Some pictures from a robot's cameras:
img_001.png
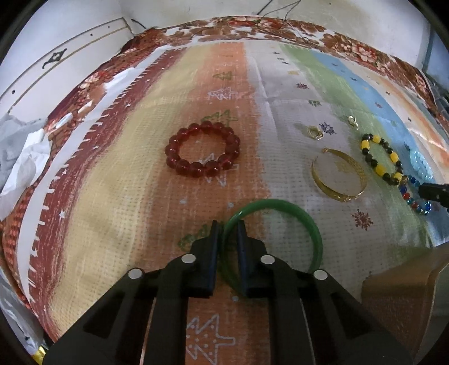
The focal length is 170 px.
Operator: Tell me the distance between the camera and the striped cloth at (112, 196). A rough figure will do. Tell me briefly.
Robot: 13 centimetres.
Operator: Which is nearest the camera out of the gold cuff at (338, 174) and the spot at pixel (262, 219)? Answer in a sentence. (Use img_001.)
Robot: The spot at pixel (262, 219) is in front.
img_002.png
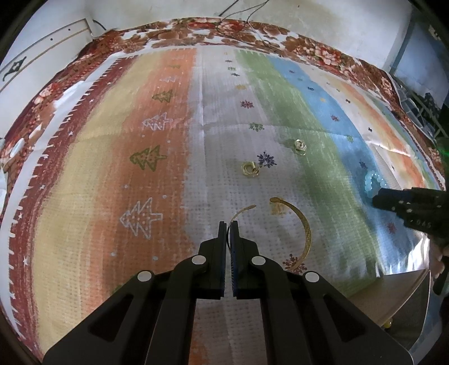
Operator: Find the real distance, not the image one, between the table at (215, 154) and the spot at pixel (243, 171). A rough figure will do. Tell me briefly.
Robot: About 4 centimetres apart.
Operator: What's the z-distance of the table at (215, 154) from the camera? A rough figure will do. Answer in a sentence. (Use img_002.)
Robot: Its depth is about 19 centimetres.
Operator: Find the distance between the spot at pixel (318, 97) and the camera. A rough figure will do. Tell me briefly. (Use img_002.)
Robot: Roughly 32 centimetres.
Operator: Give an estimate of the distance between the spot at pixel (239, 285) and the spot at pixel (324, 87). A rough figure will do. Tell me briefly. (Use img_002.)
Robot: Roughly 54 centimetres in a straight line.
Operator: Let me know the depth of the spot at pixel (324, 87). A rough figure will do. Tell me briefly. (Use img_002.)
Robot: About 39 centimetres from the camera.
